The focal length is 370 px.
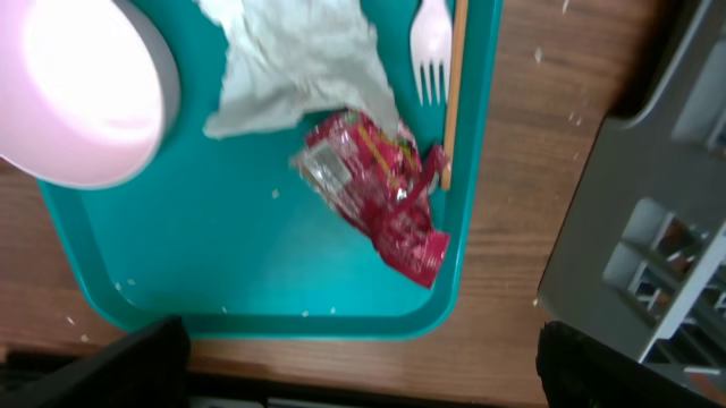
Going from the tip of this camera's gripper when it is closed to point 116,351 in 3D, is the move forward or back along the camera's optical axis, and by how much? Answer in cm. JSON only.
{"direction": "back", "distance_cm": 2.5}

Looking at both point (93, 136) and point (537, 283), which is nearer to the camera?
point (93, 136)

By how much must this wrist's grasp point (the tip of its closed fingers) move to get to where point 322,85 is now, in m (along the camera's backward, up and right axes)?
(-0.103, 0.098, -0.021)

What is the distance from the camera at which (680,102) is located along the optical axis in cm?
19.3

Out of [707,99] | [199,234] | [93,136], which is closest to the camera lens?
[707,99]

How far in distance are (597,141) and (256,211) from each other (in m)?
0.25

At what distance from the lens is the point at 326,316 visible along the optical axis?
31.9 cm

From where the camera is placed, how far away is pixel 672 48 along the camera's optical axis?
207 mm

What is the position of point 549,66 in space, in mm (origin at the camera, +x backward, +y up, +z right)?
(-232, 88, 118)

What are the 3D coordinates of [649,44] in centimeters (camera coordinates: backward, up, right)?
(-22.6, 9.9, 17.6)

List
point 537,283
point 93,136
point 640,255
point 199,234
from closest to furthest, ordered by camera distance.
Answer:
1. point 640,255
2. point 93,136
3. point 199,234
4. point 537,283

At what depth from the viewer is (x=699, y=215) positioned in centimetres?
17.9

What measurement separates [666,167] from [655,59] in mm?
80

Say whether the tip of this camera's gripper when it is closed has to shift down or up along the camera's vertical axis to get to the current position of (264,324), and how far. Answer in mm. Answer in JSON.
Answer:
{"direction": "down", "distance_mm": 69}

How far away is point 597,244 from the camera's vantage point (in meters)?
0.25

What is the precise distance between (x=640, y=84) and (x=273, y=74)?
231mm

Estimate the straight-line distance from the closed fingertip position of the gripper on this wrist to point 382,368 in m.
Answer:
0.29

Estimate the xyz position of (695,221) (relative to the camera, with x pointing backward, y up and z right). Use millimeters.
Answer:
(-181, -8, 164)

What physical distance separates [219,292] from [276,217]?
9.2cm

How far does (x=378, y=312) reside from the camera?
318 mm

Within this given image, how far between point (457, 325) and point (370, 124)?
0.21m

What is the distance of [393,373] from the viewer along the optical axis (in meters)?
0.36

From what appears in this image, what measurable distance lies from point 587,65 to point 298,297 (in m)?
0.27

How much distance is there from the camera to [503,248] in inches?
11.56

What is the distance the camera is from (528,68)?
0.23 metres

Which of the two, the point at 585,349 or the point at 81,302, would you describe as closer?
the point at 585,349

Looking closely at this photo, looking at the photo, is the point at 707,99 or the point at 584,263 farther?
the point at 584,263
